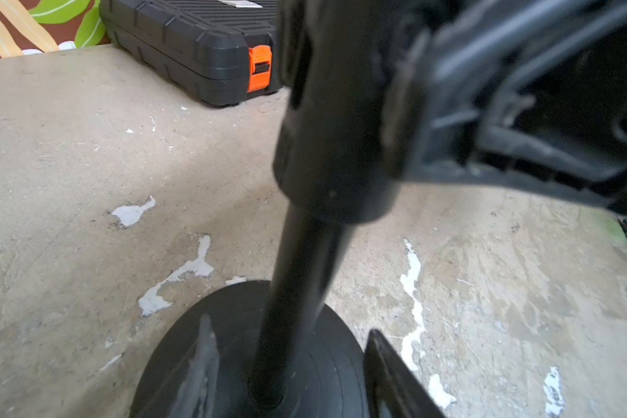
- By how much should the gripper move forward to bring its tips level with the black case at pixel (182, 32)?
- 0.297 meters
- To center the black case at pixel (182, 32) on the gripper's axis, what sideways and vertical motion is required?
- 0.125 meters to the left / 0.086 meters up
